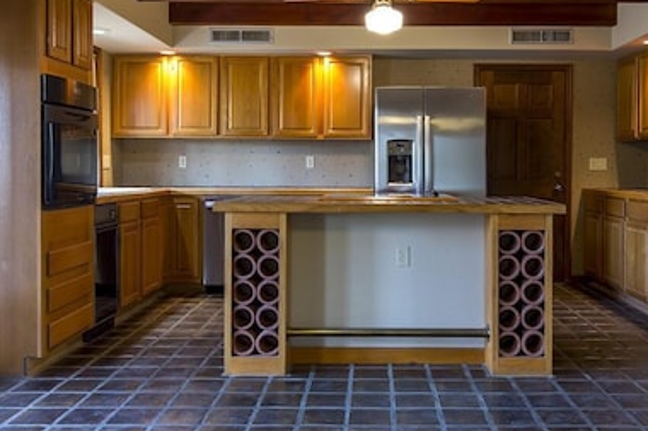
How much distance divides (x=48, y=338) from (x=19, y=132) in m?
1.10

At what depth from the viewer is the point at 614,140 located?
546 centimetres

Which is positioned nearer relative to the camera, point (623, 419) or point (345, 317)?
point (623, 419)

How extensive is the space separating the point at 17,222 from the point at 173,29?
8.49 feet

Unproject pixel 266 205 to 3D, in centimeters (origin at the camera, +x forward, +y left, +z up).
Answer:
(322, 29, 6)

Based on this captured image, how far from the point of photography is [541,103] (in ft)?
18.2

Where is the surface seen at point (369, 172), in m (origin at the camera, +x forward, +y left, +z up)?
(5.87, -0.46, 0.43)

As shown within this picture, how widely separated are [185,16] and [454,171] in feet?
8.76

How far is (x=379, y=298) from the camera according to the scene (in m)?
3.37

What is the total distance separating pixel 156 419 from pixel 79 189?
155cm

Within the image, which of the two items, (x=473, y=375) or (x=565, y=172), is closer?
(x=473, y=375)

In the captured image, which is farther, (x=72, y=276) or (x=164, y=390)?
(x=72, y=276)

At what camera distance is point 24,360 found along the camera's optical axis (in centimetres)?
344

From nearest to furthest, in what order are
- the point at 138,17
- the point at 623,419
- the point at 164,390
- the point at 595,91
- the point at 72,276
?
the point at 623,419 < the point at 164,390 < the point at 72,276 < the point at 138,17 < the point at 595,91

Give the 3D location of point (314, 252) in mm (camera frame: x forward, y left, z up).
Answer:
(3383, 42, -202)

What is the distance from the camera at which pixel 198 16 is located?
516cm

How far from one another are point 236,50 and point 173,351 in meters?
2.80

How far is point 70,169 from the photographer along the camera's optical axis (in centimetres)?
360

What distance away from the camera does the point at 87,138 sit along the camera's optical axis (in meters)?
3.82

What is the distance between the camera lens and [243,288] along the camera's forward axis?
333 cm

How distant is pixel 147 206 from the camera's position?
494 centimetres

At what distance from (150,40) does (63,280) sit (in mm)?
2282

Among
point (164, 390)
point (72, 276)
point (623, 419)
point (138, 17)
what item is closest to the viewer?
point (623, 419)
